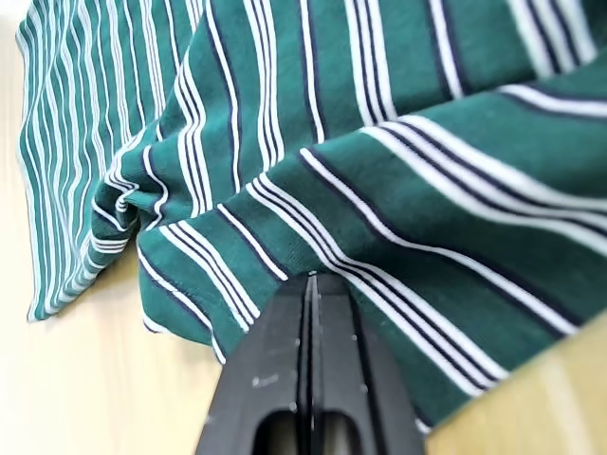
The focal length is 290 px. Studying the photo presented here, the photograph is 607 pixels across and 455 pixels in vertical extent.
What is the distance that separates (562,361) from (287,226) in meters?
0.09

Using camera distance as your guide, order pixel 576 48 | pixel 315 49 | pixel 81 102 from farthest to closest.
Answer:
pixel 81 102 > pixel 315 49 > pixel 576 48

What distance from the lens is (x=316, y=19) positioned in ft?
0.29

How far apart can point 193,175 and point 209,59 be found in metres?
0.05

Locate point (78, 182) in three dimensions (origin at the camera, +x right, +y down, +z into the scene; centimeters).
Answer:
(-16.6, -4.7, 20.9)

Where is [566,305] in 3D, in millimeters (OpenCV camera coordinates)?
(61, 14, 67)

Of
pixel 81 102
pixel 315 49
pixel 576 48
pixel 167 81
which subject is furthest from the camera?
pixel 81 102

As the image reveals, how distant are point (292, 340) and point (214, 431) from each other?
22 millimetres

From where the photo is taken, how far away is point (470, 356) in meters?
0.08

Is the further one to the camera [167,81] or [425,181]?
[167,81]

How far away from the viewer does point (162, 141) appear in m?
0.13

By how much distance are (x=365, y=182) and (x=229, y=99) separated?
0.07m

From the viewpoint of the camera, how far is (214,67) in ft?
0.38

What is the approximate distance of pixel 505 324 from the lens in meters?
0.07

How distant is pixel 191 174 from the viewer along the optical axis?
0.12 metres

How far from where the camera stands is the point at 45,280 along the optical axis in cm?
23.2

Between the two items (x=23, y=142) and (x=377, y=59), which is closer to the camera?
(x=377, y=59)

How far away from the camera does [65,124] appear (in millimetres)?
227

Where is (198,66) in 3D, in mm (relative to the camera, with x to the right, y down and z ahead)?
(-44, -74, 118)

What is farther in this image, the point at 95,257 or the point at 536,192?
the point at 95,257

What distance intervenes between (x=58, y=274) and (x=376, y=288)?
0.25 metres

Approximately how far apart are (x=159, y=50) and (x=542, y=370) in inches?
8.99

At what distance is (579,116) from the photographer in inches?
2.64
